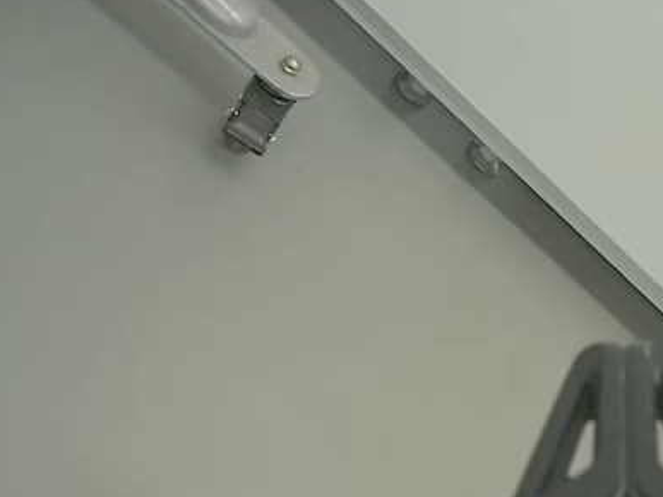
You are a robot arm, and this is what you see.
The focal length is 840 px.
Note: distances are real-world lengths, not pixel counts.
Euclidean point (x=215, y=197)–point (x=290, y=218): 5.6 cm
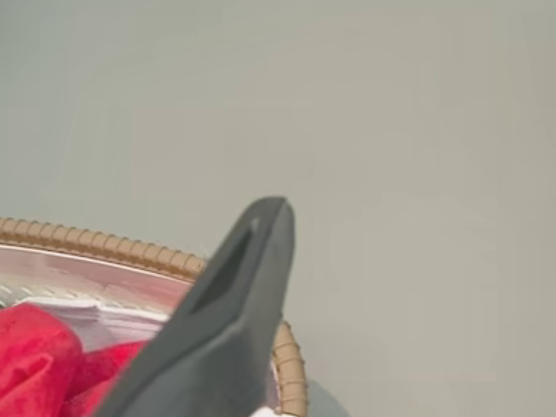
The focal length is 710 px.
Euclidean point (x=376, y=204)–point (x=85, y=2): 34.7 cm
